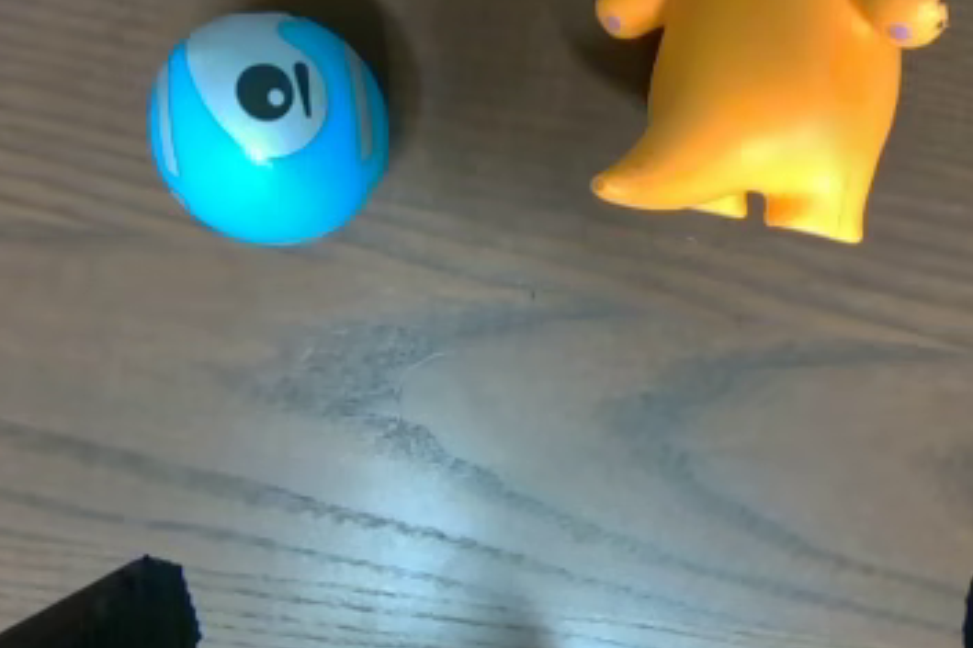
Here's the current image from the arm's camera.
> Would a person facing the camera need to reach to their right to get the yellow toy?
No.
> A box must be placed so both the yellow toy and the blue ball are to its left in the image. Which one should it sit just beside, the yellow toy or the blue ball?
The yellow toy.
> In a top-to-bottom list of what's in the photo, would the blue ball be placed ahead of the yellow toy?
No.
